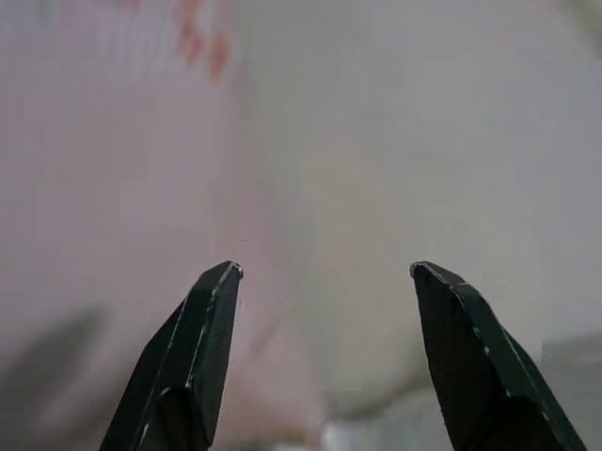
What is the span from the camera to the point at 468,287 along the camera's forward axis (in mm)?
87

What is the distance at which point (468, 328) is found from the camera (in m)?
0.079

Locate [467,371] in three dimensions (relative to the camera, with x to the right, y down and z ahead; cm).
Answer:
(3.3, 3.0, 7.7)

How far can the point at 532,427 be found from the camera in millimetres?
63

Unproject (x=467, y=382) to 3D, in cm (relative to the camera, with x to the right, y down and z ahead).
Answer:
(3.3, 3.2, 7.7)

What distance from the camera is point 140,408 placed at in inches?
2.50

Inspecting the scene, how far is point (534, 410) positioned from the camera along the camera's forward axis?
0.063 m

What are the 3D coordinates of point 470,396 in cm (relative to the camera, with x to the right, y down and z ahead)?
(3.3, 3.5, 7.5)

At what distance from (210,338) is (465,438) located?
0.184ft

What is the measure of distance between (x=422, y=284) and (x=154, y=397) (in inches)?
2.84

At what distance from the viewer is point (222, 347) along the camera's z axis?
0.089 metres

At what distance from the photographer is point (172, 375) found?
2.70 inches

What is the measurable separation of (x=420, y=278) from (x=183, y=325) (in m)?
0.065

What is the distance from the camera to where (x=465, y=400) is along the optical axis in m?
0.077

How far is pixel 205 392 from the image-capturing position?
0.246 feet
